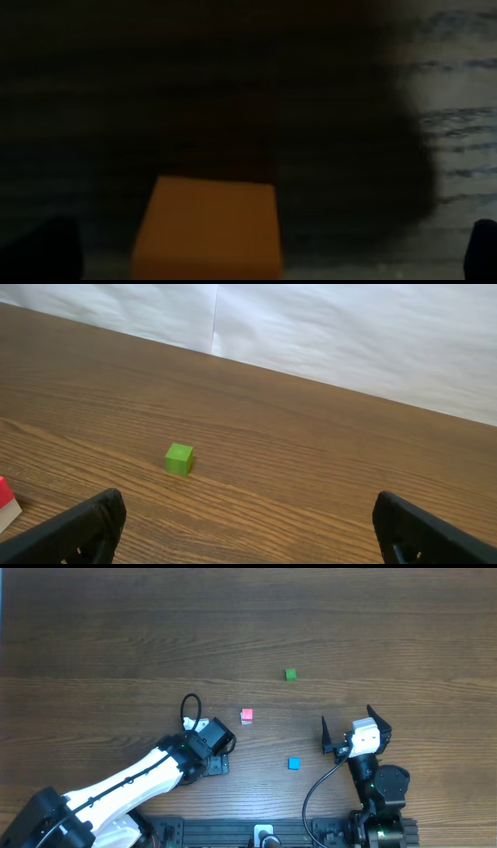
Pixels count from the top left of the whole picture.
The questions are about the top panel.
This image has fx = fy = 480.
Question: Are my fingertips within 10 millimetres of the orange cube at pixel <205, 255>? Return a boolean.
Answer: False

